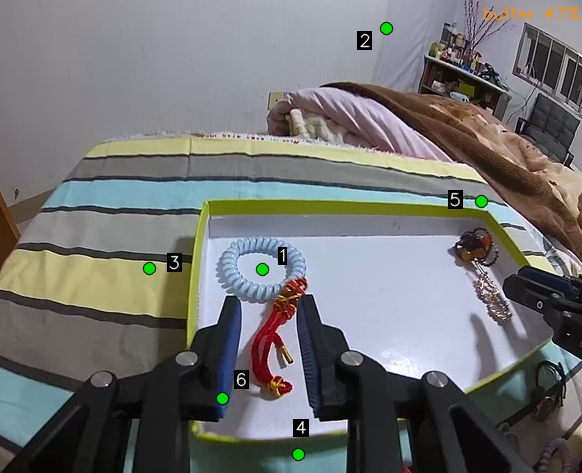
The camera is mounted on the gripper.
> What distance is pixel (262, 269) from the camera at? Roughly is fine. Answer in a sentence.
The estimated depth of pixel (262, 269) from the camera is 191 millimetres.
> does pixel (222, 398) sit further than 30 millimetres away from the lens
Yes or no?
Yes.
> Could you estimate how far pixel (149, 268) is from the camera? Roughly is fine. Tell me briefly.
The depth of pixel (149, 268) is 177 millimetres.
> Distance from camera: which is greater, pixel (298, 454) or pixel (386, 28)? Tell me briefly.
For pixel (298, 454) versus pixel (386, 28), the deeper object is pixel (386, 28).
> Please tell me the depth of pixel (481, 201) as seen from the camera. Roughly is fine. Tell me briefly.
The distance between the lens and pixel (481, 201) is 327 millimetres.
